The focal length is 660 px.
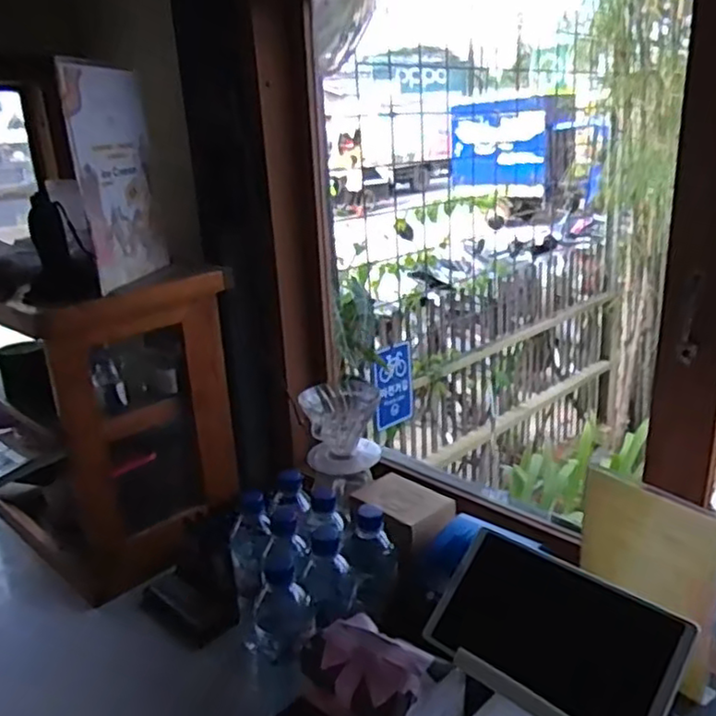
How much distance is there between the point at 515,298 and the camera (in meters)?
2.866

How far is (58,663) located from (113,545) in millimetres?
171

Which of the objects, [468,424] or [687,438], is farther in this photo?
[468,424]

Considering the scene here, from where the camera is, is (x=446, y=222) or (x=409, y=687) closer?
(x=409, y=687)

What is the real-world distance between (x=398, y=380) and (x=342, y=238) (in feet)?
2.359

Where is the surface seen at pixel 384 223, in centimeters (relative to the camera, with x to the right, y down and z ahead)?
(10.1, -51.4, 251.7)

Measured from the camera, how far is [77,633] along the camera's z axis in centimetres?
94.1

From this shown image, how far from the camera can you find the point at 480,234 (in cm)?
279.2

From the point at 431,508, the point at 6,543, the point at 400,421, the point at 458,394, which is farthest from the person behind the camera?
the point at 458,394

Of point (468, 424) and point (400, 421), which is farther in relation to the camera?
point (468, 424)

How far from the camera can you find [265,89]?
102.0 cm

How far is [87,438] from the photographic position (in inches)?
38.14

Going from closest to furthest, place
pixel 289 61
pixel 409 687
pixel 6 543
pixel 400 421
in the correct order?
pixel 409 687 < pixel 289 61 < pixel 6 543 < pixel 400 421

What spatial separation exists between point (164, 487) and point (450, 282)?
1.894 m

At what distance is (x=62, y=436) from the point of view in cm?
98.1

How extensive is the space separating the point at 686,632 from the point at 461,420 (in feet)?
7.266

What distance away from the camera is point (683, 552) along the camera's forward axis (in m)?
0.654

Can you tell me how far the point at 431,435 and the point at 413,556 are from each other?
184.2 centimetres

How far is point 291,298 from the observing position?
1.154 m

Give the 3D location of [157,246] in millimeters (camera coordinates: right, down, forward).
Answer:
(-310, -172, 1015)

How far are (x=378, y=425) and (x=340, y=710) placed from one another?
163.0 centimetres

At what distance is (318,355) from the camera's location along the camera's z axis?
1230 millimetres

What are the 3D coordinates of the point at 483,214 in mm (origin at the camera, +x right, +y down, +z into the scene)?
(529, -607, 2782)
